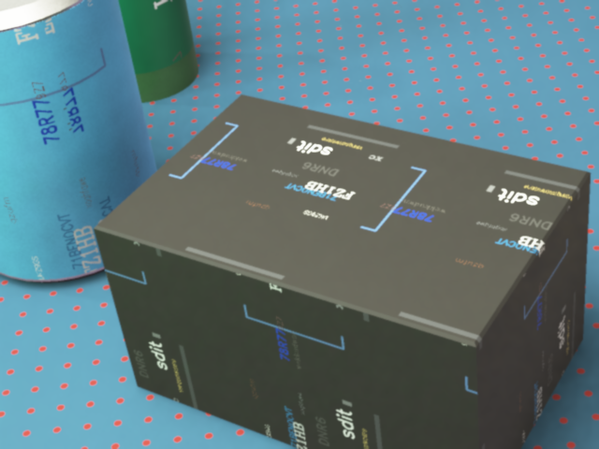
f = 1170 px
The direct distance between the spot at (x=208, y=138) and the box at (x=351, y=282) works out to eighty-eight millimetres.
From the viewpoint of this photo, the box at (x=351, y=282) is three hundred nine millimetres away.
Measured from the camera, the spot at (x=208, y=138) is three hundred seventy-three millimetres away.
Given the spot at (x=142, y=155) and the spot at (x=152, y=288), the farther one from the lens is the spot at (x=142, y=155).
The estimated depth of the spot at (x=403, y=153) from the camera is three hundred fifty-four millimetres.
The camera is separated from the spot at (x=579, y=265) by three hundred fifty-one millimetres.
